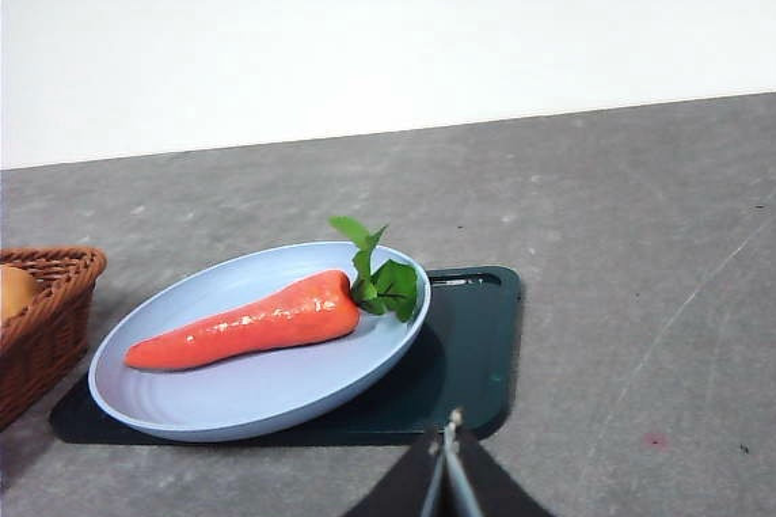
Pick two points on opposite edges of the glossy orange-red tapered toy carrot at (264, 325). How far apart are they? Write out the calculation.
True size: about 13.5 cm
Opposite edges: (137, 368), (351, 297)
Apparent size = sqrt((351 - 137)^2 + (368 - 297)^2) = 225 px
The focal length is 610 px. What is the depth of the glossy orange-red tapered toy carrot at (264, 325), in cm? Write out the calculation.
Distance = focal length * true size / apparent size = 610 * 13.5 / 225 = 36.6 cm
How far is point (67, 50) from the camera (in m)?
0.800
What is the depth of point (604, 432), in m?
0.296
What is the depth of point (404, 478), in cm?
10.2
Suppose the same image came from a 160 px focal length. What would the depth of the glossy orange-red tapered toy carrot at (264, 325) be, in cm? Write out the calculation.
Distance = focal length * true size / apparent size = 160 * 13.5 / 225 = 9.6 cm
